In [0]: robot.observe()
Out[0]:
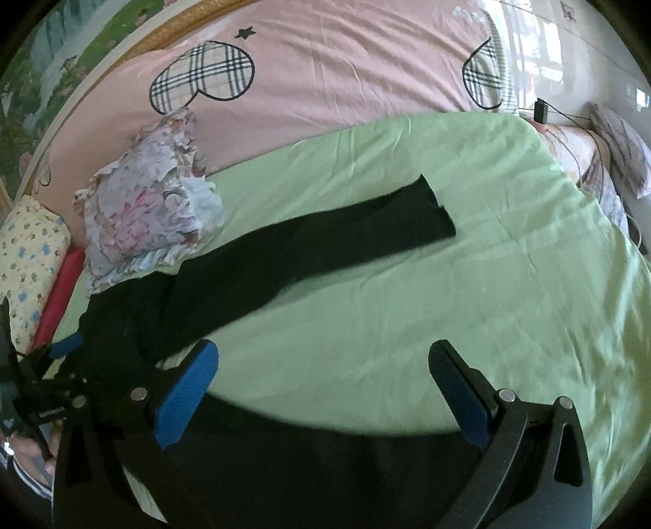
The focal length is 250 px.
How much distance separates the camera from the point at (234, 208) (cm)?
The camera is 39.7 cm from the point at (234, 208).
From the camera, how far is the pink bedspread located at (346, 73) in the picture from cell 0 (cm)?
Somewhere near 34.8 cm.
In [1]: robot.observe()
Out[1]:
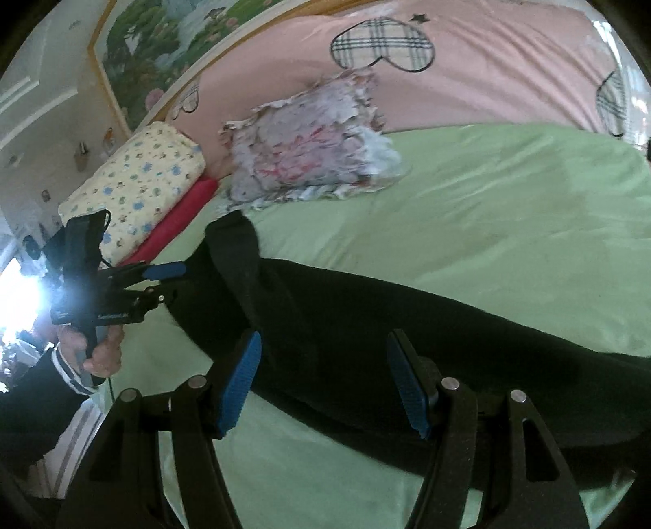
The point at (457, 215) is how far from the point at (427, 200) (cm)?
~6.0 cm
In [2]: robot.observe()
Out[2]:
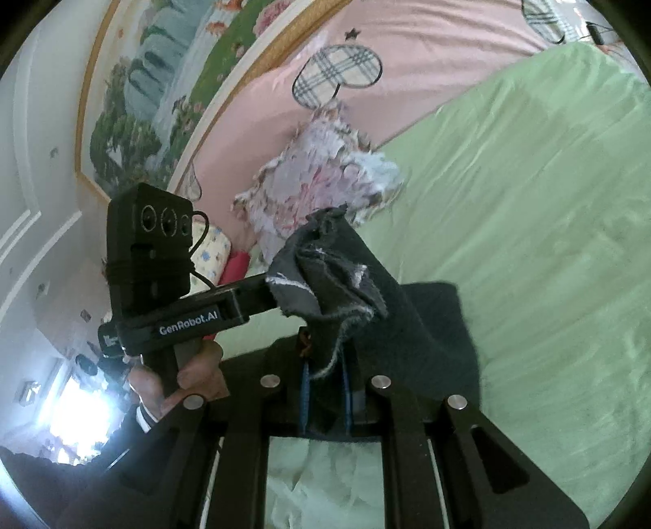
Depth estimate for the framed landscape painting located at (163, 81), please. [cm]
Maybe 65.9 cm.
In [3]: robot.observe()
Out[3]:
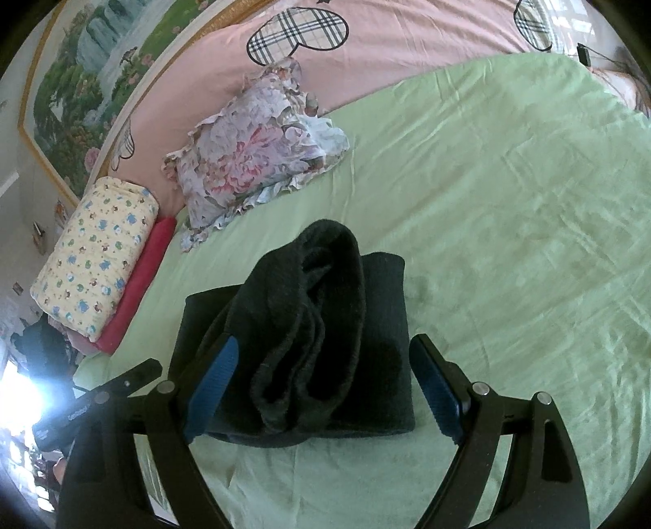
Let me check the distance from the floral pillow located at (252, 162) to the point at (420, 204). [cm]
About 33.3 cm apart.
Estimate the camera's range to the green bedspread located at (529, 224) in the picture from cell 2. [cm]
That's 17.7 cm.
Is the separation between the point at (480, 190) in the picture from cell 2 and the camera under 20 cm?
No.
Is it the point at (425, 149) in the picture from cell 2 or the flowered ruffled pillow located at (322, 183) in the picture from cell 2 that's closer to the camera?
The closer one is the point at (425, 149) in the picture from cell 2.
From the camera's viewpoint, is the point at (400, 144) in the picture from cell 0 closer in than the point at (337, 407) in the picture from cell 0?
No.
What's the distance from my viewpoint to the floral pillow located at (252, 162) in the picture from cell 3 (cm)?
Somewhere near 43.3 cm.
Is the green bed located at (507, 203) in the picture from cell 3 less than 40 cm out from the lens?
Yes.
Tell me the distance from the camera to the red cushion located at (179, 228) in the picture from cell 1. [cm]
Depth: 64.8 cm.
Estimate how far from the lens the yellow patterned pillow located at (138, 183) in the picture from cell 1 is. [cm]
Roughly 58.3 cm from the viewpoint.
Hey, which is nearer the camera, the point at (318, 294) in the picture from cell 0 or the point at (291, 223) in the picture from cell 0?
Pretty sure it's the point at (318, 294) in the picture from cell 0.
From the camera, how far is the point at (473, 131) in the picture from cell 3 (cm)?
25.2 cm.
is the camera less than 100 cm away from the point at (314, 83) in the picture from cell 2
Yes.
